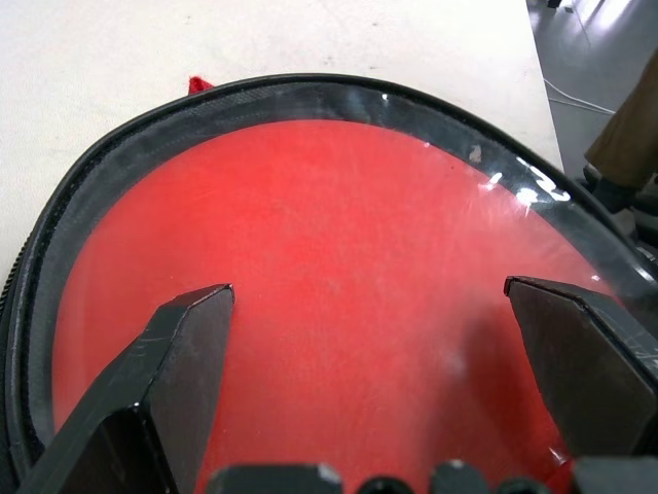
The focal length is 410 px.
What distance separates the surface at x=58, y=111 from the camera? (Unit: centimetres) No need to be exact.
17 centimetres
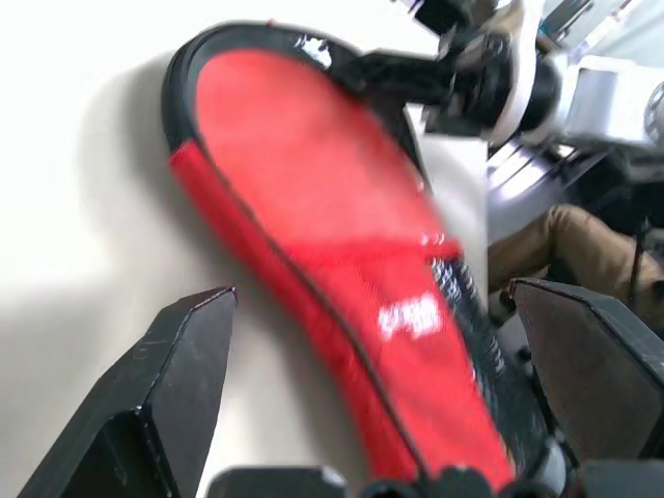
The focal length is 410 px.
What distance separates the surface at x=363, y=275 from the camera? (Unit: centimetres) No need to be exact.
18 centimetres
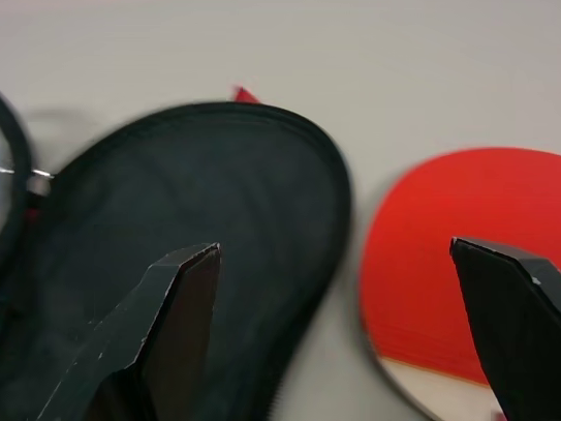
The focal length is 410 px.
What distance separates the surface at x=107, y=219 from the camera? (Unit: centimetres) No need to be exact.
24 centimetres
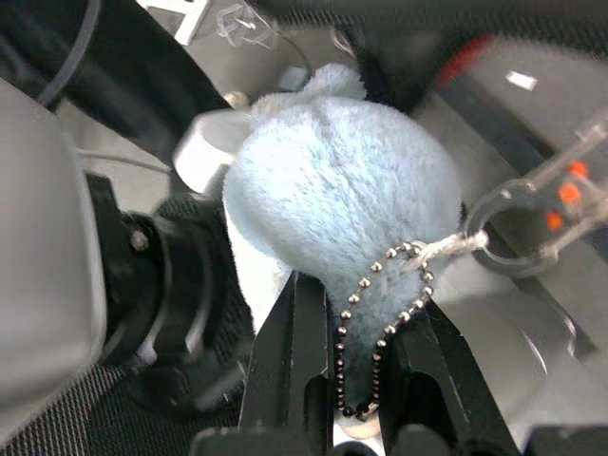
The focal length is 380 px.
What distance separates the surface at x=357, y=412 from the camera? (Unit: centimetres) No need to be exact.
7 centimetres
